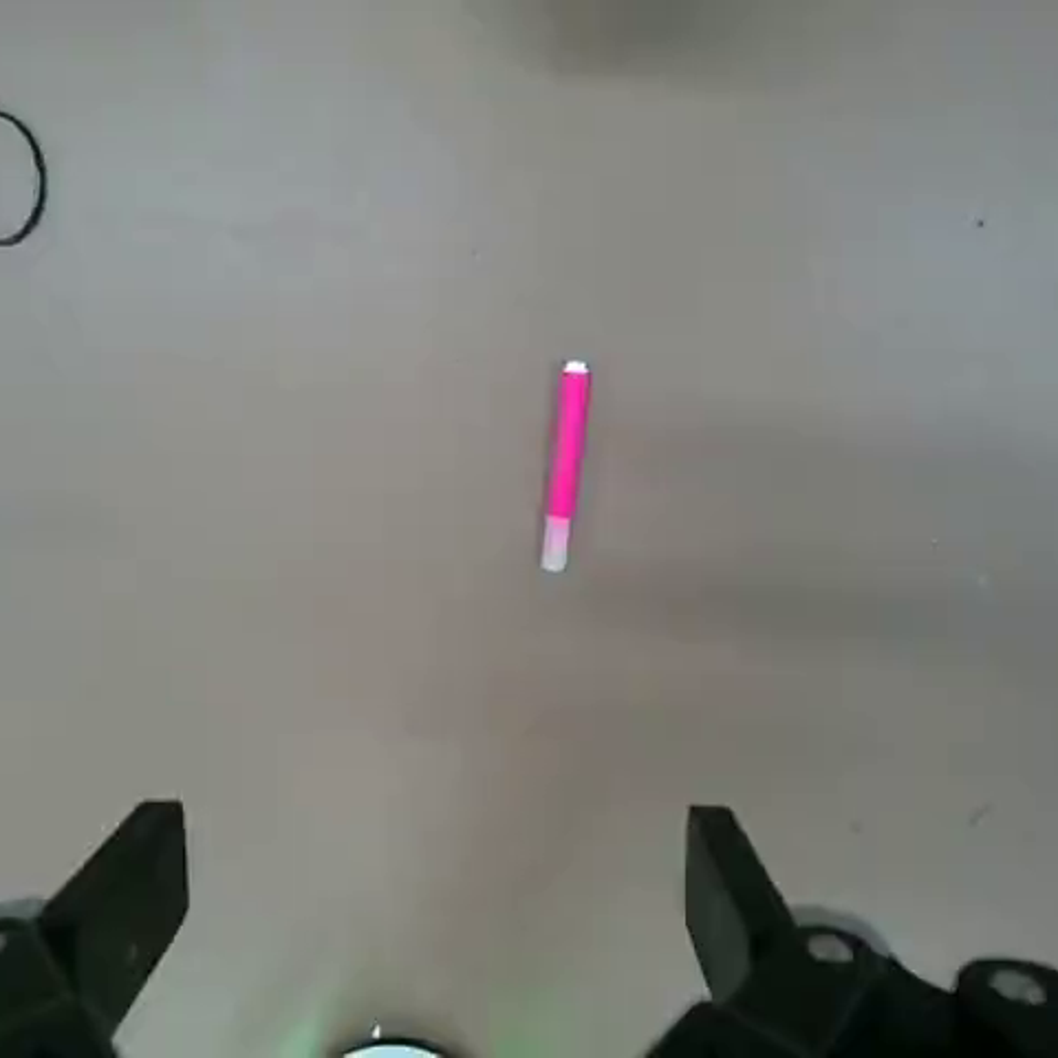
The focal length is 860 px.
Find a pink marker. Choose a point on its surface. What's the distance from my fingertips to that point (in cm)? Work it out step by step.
Where the fingertips would meet: pixel (441, 818), depth ≈ 15.6 cm
Pink marker: pixel (569, 468), depth ≈ 53.6 cm
Forward = object depth - fingertip depth = 53.6 - 15.6 = 38.0 cm
Right of the fingertips ≈ 6.0 cm
Down from the fingertips ≈ -9.6 cm
Straight-line distance = sqrt(forward^2 + right^2 + down^2) = sqrt(38.0^2 + 6.0^2 + (-9.6)^2) = 39.7 cm
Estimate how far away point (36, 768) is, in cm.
61.7
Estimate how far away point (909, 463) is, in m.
0.538
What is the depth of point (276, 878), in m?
0.634
